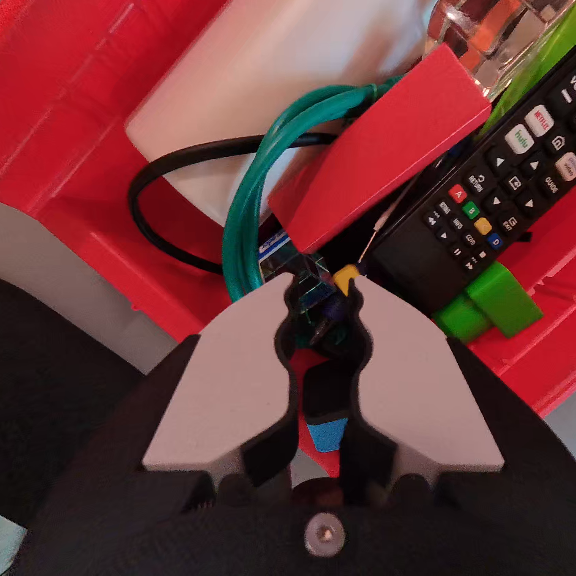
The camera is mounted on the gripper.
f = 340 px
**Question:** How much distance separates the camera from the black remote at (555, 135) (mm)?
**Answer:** 127 millimetres

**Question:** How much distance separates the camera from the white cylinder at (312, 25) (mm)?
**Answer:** 130 millimetres

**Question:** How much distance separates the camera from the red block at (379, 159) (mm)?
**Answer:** 132 millimetres

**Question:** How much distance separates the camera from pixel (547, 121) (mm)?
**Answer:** 126 millimetres

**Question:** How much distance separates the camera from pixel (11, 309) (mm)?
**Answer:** 217 millimetres

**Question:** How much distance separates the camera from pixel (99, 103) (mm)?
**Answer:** 151 millimetres

